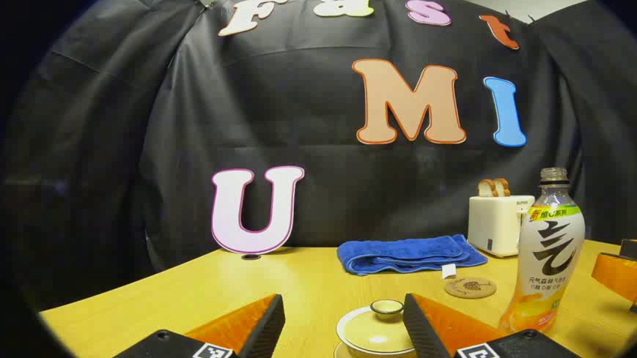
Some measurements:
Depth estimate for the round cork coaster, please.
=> 28.2 cm
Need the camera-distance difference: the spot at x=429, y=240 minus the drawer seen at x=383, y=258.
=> I can't find the drawer in this picture.
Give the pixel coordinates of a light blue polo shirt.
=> I can't find the light blue polo shirt in this picture.
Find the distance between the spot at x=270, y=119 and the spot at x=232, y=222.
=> 37.5 cm
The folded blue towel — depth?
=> 46.0 cm
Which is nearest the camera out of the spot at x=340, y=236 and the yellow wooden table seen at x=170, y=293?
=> the yellow wooden table seen at x=170, y=293
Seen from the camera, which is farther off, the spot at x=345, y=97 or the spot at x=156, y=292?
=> the spot at x=345, y=97
